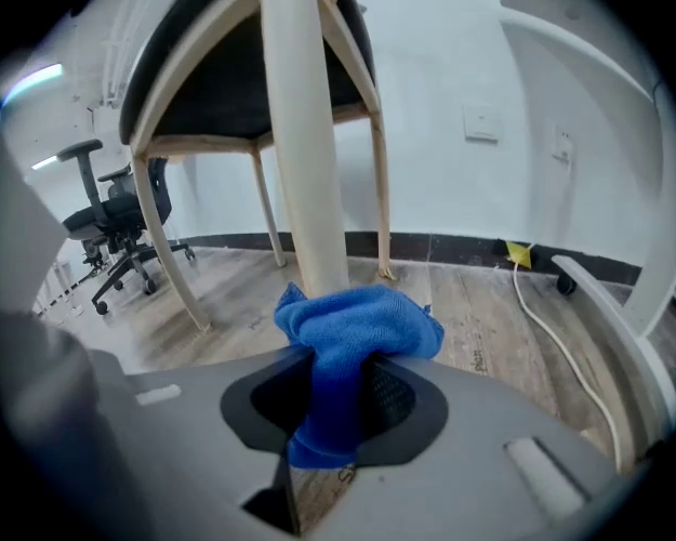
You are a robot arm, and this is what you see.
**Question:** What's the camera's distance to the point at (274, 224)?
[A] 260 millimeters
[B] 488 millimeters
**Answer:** [B]

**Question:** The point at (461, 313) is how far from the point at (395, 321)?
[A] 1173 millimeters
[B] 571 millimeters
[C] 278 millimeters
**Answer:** [C]

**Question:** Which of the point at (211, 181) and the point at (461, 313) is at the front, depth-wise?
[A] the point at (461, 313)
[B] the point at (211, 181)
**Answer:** [A]

